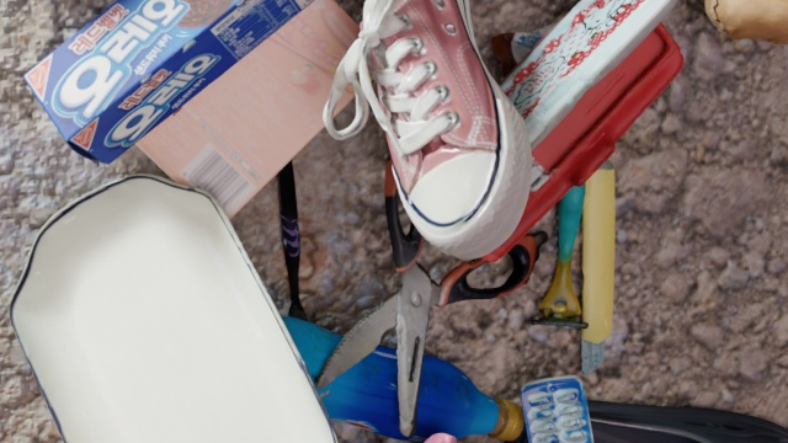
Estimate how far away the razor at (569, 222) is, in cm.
83.0
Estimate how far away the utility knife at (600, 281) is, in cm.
85.0
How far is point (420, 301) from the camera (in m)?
0.771
